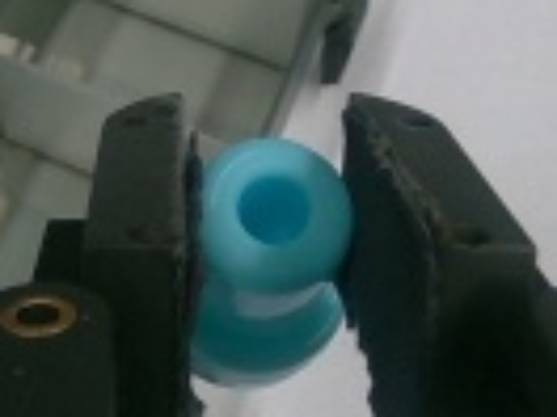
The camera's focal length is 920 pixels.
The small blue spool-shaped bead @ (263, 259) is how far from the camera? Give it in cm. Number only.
8.5
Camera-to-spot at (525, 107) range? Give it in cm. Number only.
25.3
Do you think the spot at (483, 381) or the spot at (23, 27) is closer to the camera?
spot at (483, 381)
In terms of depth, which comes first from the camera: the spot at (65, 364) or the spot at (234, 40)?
spot at (65, 364)
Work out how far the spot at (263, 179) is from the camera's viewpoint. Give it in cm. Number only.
8.6
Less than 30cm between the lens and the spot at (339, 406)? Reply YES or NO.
YES
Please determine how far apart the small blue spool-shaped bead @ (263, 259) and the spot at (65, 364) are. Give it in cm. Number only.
2.6
